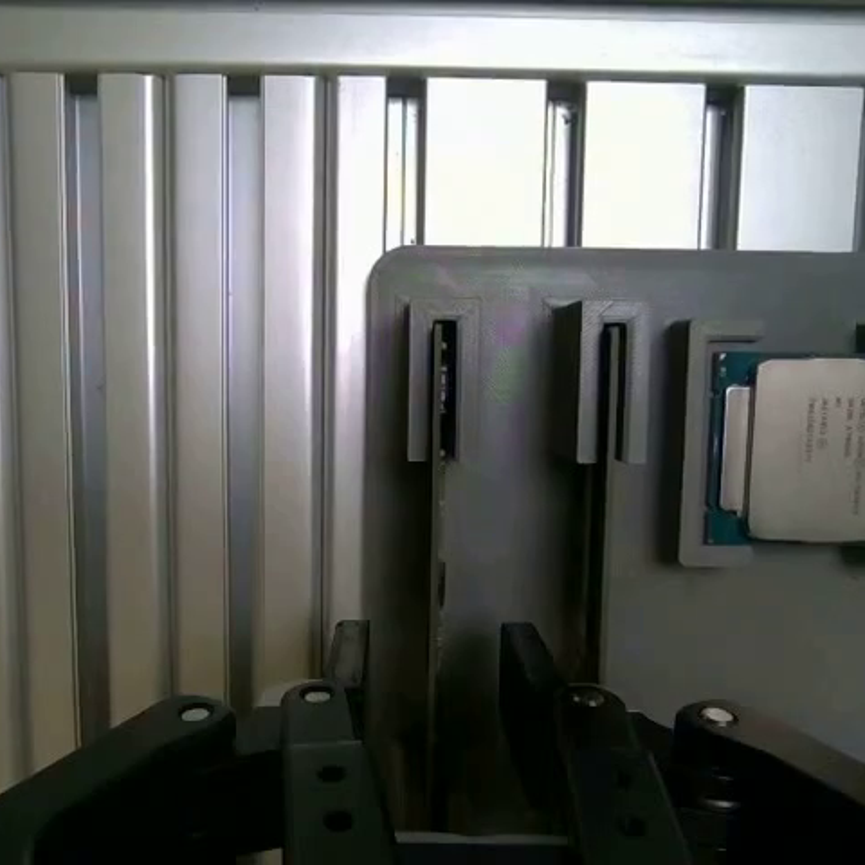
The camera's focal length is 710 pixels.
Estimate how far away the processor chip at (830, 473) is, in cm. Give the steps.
Physical span ≈ 4.2 cm
Endpoints: (828, 540), (836, 359)
Apparent span = √((836 − 828)² + (540 − 359)²) = 181 px
Distance = focal length × physical span / apparent span = 710 × 4.2 / 181 = 16.5 cm
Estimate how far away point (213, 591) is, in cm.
18.3
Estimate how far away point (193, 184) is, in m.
0.18
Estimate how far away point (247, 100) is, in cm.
17.7
